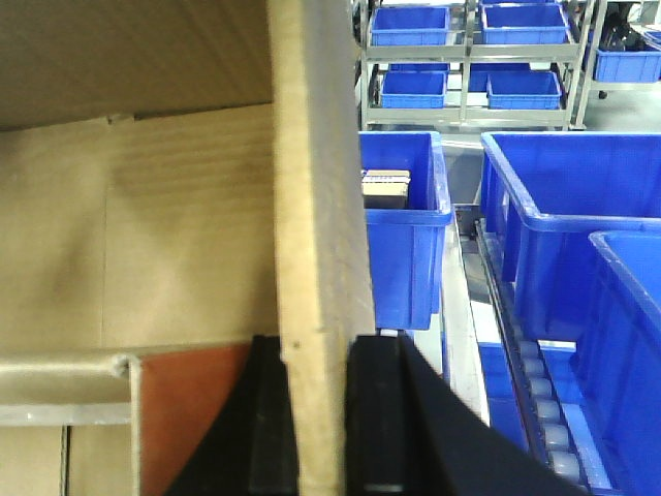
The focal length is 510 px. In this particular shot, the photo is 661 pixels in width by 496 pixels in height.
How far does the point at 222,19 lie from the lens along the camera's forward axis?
207mm

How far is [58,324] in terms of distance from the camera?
312mm

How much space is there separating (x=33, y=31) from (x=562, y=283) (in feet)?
1.960

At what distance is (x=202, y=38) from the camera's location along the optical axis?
22.8 cm

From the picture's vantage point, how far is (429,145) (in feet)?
3.069

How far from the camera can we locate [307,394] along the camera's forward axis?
0.262ft

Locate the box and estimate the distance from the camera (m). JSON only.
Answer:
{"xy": [135, 207], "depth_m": 0.285}

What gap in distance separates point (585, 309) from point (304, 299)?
0.629 m

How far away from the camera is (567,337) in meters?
0.646

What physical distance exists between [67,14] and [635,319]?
0.483 metres

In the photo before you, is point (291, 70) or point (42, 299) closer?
point (291, 70)

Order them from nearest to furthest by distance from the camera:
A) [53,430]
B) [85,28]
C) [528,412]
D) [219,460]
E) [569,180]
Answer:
[219,460] < [85,28] < [53,430] < [528,412] < [569,180]

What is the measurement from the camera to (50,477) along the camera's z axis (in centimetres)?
27.2

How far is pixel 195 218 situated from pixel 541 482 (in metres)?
0.237

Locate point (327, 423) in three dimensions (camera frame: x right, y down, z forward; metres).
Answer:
(0.000, 0.030, 0.080)

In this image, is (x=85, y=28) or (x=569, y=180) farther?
(x=569, y=180)

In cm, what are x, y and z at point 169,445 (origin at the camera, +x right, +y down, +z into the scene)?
(-3.6, 4.9, 11.6)

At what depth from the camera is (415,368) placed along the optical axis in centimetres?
9.6
